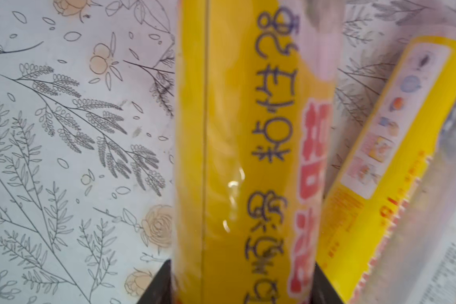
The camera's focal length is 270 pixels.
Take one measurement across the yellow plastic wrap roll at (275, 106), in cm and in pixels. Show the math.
True size: about 3.4 cm
Edge pixels: (176, 99), (332, 111)
Apparent size = sqrt((332 - 176)^2 + (111 - 99)^2) = 156 px
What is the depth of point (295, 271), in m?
0.061
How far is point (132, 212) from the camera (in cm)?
16.7
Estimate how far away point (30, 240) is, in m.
0.164
